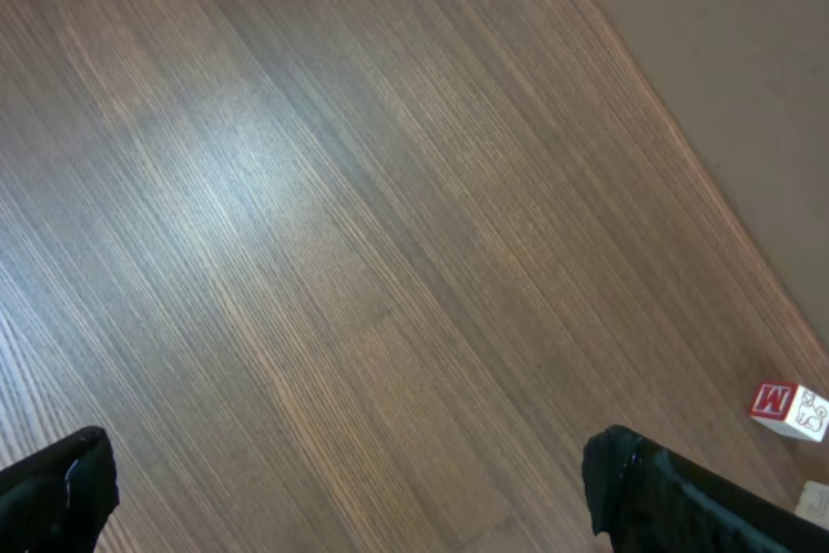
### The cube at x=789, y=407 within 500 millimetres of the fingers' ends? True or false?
true

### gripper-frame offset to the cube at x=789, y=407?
306 millimetres to the right, 164 millimetres down, 203 millimetres forward

